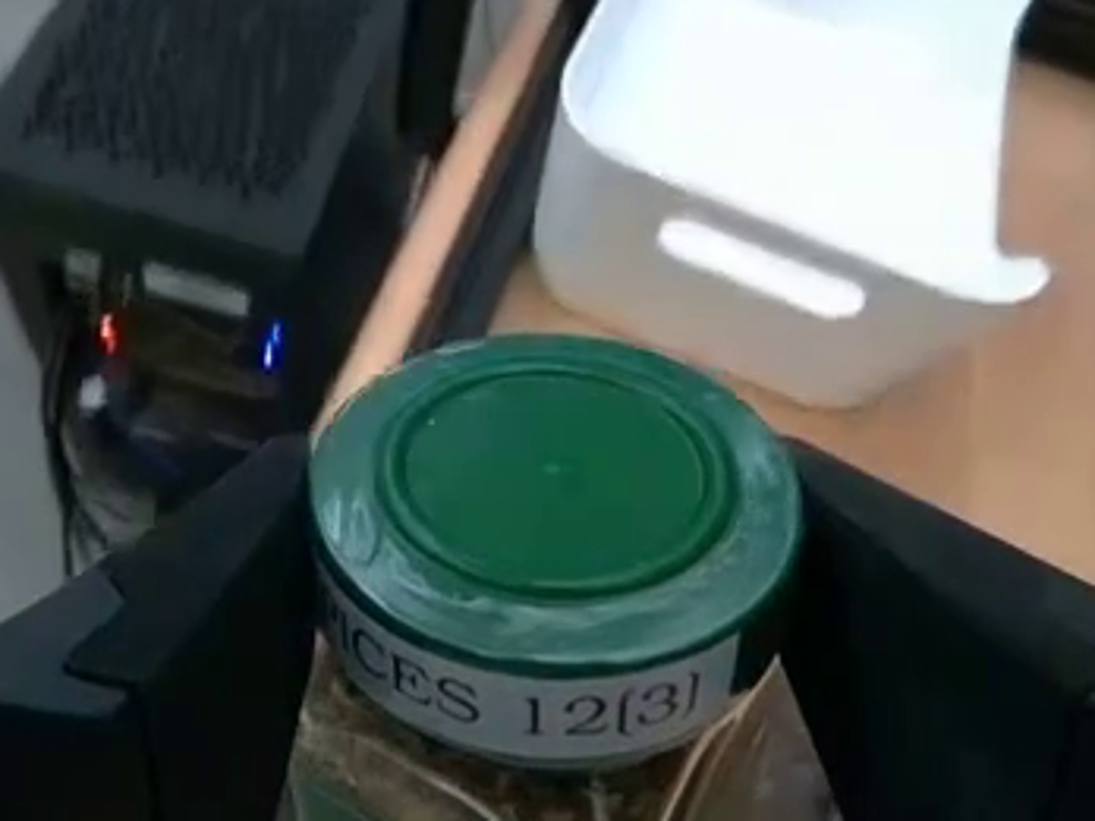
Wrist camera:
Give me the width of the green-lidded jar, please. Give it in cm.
3.7

